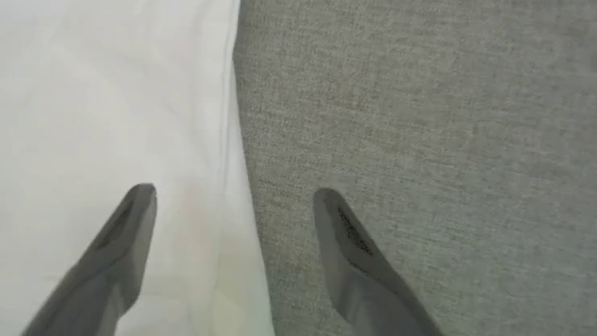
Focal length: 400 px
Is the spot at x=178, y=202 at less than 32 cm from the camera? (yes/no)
yes
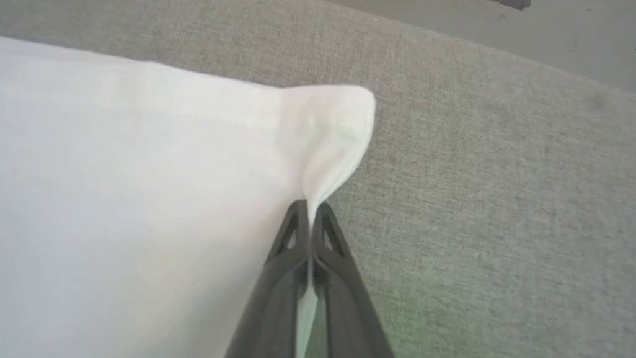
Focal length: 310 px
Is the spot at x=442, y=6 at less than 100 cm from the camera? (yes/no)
yes
